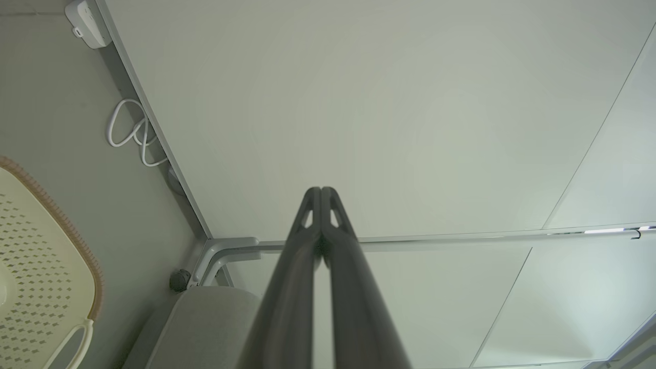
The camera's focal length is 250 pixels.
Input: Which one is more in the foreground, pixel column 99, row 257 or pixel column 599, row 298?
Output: pixel column 99, row 257
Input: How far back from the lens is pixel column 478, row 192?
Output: 78.1 cm
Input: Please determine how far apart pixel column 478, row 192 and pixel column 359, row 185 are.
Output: 38.0 cm
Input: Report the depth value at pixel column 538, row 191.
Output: 77.2 cm
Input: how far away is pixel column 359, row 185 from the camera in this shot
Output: 77.3 cm
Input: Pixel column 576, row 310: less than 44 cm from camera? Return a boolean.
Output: false
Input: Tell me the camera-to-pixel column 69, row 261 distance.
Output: 36.7 cm
